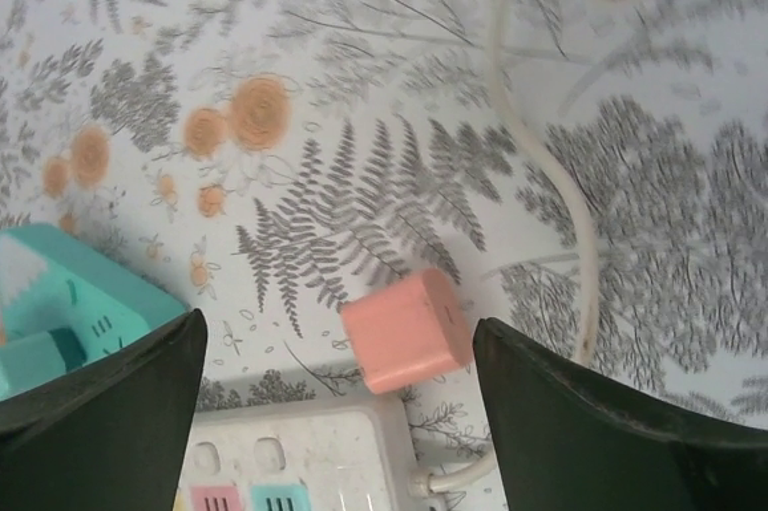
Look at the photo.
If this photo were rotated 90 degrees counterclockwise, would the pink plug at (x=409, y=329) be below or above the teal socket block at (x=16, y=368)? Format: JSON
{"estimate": "above"}
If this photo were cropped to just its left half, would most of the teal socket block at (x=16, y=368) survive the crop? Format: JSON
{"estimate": "yes"}
